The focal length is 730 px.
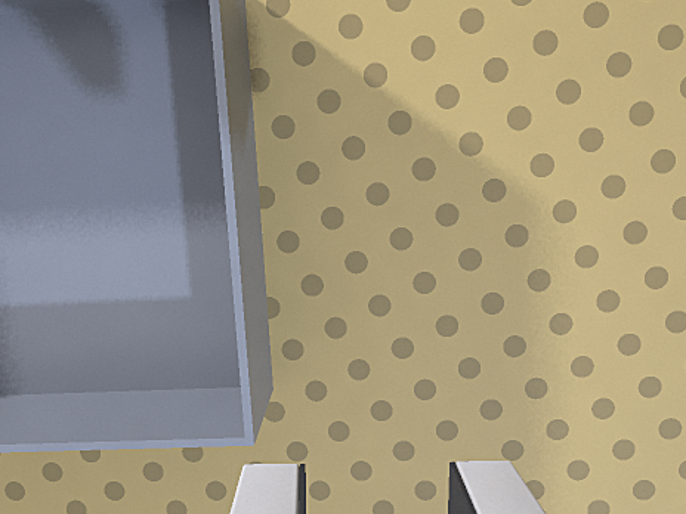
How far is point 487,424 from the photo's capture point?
21.3 centimetres

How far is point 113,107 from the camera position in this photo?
0.198 m

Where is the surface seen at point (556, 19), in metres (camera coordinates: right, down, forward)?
(0.055, -0.061, 0.195)

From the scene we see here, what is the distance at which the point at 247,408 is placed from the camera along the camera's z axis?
0.566 ft

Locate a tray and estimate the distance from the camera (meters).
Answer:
(49,213), 0.203 meters

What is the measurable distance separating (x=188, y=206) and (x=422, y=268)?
6.7 centimetres

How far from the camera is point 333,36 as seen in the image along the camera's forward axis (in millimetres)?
196

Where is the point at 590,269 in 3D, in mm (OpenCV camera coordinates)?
(68, 4, 205)

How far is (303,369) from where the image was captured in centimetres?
21.2

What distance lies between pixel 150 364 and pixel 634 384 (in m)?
0.139

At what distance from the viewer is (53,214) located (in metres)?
0.203

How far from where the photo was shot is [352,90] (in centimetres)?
19.9

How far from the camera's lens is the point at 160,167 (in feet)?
0.657
